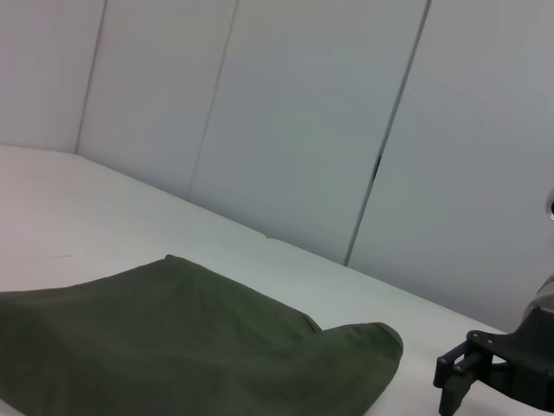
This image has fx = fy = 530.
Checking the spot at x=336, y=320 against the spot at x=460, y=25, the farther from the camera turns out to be the spot at x=460, y=25.
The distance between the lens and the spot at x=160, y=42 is 1127 mm.
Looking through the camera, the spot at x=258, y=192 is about 1027 mm away.
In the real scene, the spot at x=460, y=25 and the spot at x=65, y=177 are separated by 727 mm, point to point.
